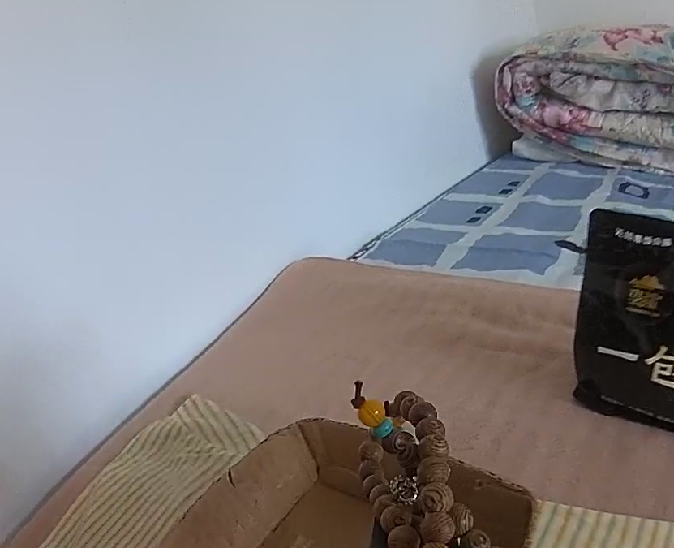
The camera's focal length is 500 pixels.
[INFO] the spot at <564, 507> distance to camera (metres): 0.258
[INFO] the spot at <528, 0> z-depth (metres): 1.239
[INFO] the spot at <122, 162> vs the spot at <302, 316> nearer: spot at <122, 162>
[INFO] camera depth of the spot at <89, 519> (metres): 0.341
